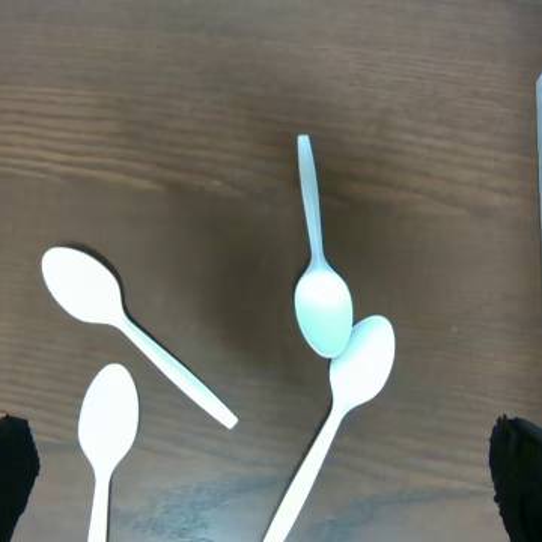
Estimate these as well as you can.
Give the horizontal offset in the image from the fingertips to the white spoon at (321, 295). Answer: Right 1.7 in
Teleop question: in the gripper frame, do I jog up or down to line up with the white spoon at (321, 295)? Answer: Down
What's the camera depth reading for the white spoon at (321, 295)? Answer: About 12.6 in
